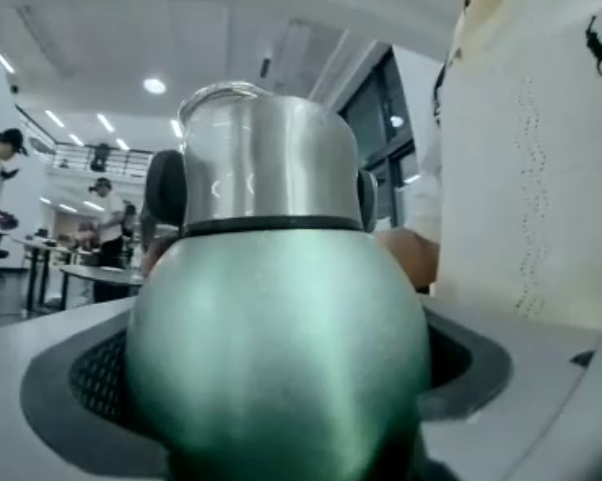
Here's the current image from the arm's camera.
Q: is the point at (480,82) further away than 6 in from cam
A: Yes.
Q: How far is the point at (480,202) from me, looking through this camera (inches)?
A: 9.2 in from the camera.
Q: Guess how far the point at (488,44) is from the lens. In inches, please.
A: It's 7.1 in away.
Q: How far back from the lens is the point at (488,163) (inches)?
A: Around 8.5 in.
Q: What depth would a depth sensor at the camera report for the point at (418,273) (inches)?
A: About 15.6 in.
